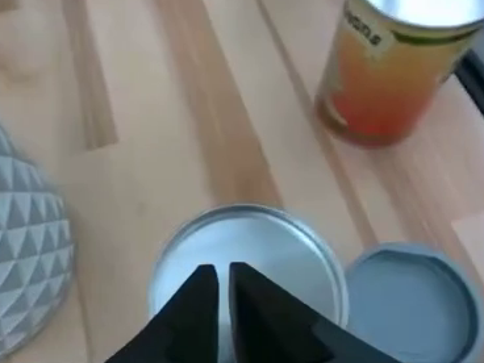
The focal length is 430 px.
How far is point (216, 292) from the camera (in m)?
0.087
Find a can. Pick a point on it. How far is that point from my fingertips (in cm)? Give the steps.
Where the fingertips would meet: pixel (221, 283), depth ≈ 11.0 cm
Can: pixel (416, 12), depth ≈ 18.6 cm
Forward = object depth - fingertip depth = 18.6 - 11.0 = 7.6 cm
Right of the fingertips ≈ 9.3 cm
Down from the fingertips ≈ -10.6 cm
Distance = √(forward² + right² + down²) = √(7.6² + 9.3² + (-10.6)²) = 16.0 cm
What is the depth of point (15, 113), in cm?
31.3
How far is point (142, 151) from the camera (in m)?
0.288
